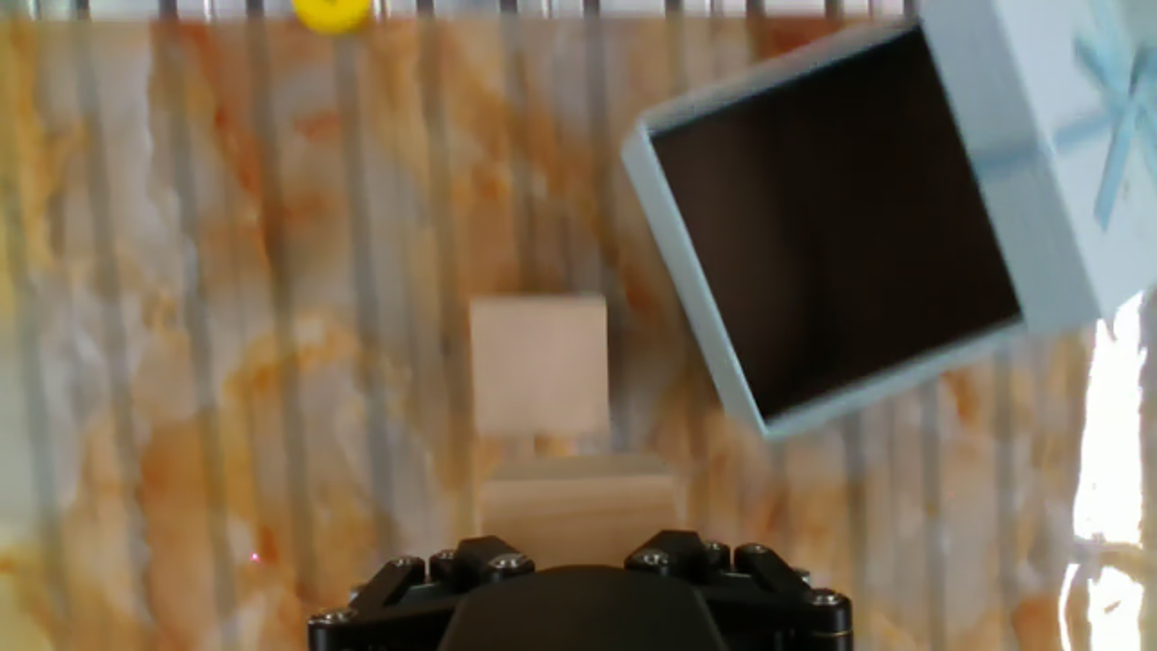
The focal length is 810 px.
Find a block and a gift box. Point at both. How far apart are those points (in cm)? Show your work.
Block: at (539, 377), depth ≈ 34.6 cm
Gift box: at (897, 188), depth ≈ 35.2 cm
Difference in the image plane ≈ 17.3 cm
Depth difference = 35.2 - 34.6 = 0.6 cm
Total distance = √(difference in the image plane² + depth difference²) = √(17.3² + 0.6²) = 17.3 cm
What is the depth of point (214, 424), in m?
0.396
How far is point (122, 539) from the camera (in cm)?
39.8
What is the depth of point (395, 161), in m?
0.393
